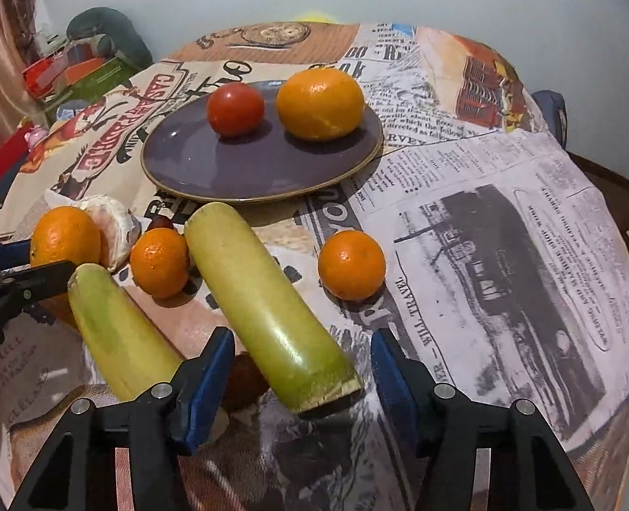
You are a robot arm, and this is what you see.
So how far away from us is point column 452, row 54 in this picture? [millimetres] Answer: That's 319 mm.
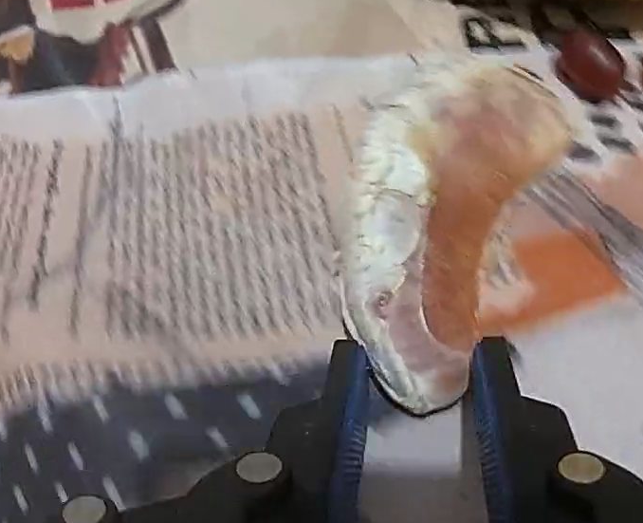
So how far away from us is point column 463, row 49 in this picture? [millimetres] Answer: That's 183 mm.
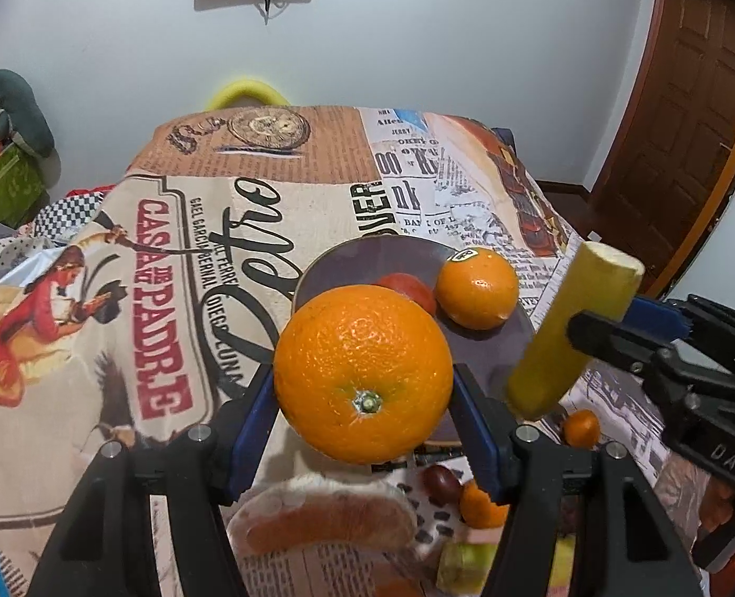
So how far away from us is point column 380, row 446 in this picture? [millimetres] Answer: That's 90 mm.
